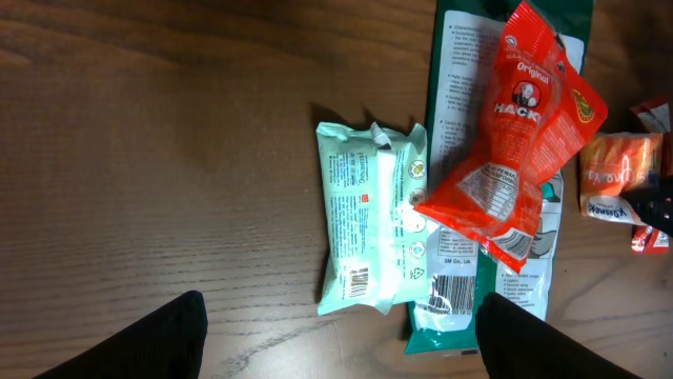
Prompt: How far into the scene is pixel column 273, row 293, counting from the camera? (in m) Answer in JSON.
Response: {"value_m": 0.240}

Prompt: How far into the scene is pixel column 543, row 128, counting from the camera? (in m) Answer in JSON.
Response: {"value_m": 0.218}

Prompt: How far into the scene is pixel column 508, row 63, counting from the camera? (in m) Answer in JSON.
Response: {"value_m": 0.218}

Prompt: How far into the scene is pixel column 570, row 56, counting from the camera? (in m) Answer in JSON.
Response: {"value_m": 0.271}

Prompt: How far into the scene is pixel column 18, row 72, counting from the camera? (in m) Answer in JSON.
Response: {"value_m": 0.185}

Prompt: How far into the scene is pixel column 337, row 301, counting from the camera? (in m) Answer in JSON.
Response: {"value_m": 0.235}

